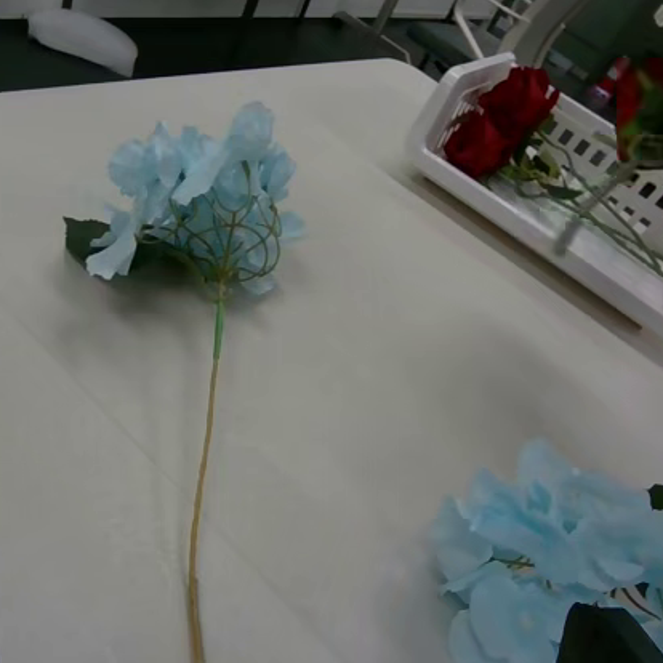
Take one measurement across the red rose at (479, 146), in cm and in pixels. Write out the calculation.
Real span ≈ 7.2 cm
Edge pixels: (454, 131), (505, 162)
Apparent span = √((505 − 454)² + (162 − 131)²) = 60 px
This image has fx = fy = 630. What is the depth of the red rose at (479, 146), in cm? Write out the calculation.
Depth = focal length × real span ÷ apparent span = 630 × 7.2 ÷ 60 = 75.6 cm
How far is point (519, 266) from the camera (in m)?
0.66
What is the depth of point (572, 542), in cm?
27.6
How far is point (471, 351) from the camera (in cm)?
51.4
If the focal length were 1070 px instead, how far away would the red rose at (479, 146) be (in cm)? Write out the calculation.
Depth = focal length × real span ÷ apparent span = 1070 × 7.2 ÷ 60 = 128.4 cm
